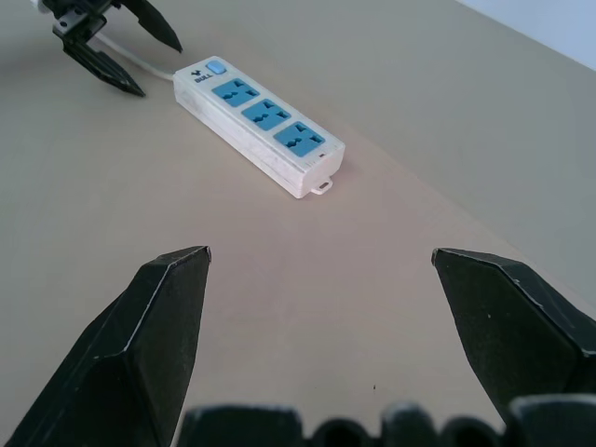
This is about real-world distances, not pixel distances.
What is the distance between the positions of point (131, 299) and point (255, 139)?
0.258 meters

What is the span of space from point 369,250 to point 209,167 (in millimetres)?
160

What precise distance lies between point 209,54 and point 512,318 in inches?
17.36

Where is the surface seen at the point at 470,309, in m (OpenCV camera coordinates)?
(0.041, 0.020, 0.084)

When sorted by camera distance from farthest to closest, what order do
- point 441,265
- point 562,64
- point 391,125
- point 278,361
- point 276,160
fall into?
point 562,64, point 391,125, point 276,160, point 278,361, point 441,265

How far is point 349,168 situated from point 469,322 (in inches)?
11.28

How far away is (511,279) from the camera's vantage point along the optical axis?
0.232ft

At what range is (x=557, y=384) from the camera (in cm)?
6.1

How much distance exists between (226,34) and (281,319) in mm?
374

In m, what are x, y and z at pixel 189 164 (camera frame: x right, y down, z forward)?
(-0.093, -0.053, 0.331)

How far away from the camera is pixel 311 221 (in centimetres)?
31.5

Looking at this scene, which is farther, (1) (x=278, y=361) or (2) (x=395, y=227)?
(2) (x=395, y=227)

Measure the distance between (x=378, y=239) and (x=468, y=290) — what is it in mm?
231

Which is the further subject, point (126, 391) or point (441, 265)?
point (441, 265)

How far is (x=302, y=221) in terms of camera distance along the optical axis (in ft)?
1.028

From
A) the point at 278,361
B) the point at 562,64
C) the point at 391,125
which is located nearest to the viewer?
the point at 278,361

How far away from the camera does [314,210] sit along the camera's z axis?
322 millimetres

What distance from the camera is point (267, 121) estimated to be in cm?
31.9

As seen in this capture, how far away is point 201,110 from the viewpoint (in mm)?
343

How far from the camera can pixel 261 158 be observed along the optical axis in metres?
0.321

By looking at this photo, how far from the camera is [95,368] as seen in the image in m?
0.057

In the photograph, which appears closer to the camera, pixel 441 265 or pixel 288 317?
pixel 441 265

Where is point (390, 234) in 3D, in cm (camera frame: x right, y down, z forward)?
(8.5, 1.0, 31.9)
